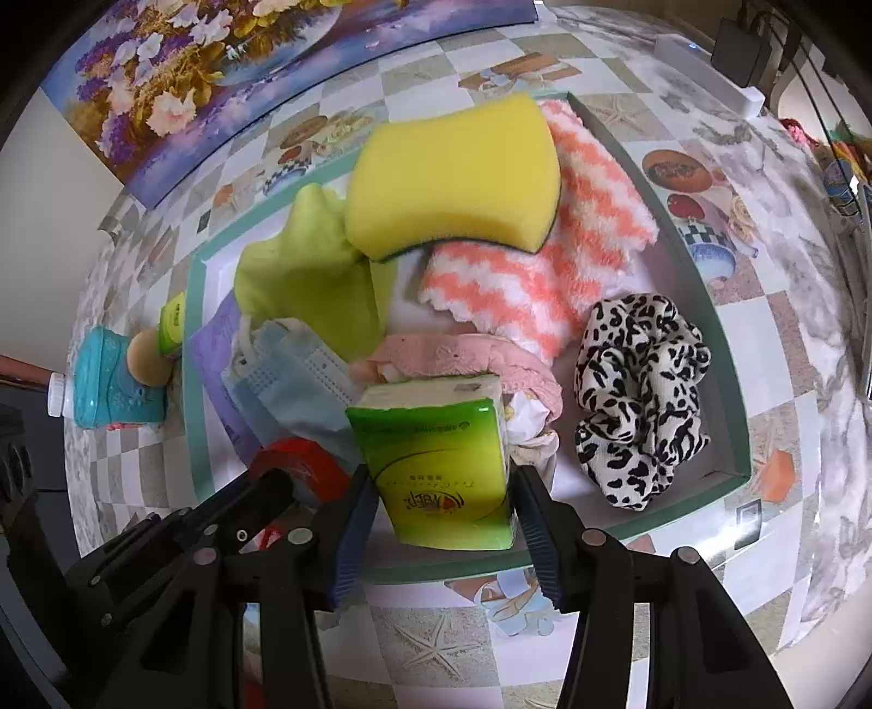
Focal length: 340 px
- Hey, how wide's the green tissue pack at (442, 464)? Reply in plain English.
- I'd estimate 1.8 inches.
- What is the distance between the camera and the green tissue pack at (442, 464)? Reply in plain English.
- I'd estimate 3.9 inches.
- Q: distance between the green tissue pack at (442, 464) and the teal tray at (730, 400)? Reply in plain English.
- Estimated: 5.0 inches.
